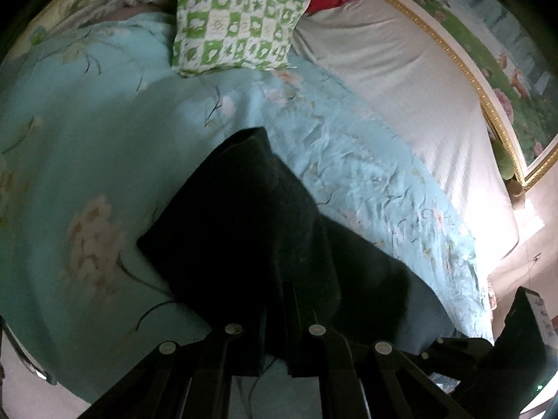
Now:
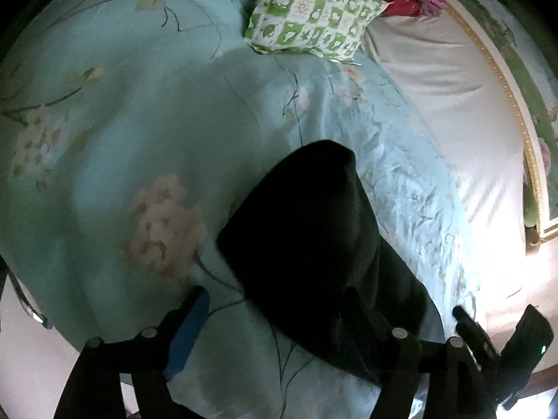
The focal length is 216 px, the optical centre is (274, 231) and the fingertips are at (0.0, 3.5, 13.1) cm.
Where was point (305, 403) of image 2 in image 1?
[280, 412]
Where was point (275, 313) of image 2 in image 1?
[206, 311]
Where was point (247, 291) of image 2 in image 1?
[173, 291]
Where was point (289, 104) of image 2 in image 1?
[211, 115]
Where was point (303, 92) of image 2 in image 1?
[227, 101]
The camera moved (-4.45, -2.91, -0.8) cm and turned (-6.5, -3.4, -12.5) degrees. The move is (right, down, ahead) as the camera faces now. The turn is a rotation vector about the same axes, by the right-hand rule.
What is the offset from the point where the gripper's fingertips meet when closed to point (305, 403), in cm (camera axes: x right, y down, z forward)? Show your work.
In image 1: (280, 412)
Lens distortion: too large to triangulate
Estimated depth ≈ 14.6 cm
Right of the camera ≈ 2.8 cm
Down from the camera ≈ 15.3 cm
From the fingertips = (right, down, depth) − fingertips = (2.8, 15.3, 14.6) − (0.0, 3.5, 13.1) = (2.8, 11.8, 1.5) cm
Would closing now pinch that exact spot? no
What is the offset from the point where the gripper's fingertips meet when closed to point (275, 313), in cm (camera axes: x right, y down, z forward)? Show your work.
In image 1: (206, 311)
Lens distortion: too large to triangulate
Estimated depth ≈ 14.1 cm
Right of the camera ≈ 0.1 cm
Down from the camera ≈ 5.6 cm
From the fingertips = (right, down, depth) − fingertips = (0.1, 5.6, 14.1) − (0.0, 3.5, 13.1) = (0.1, 2.1, 1.0) cm
Would closing now pinch that exact spot? no
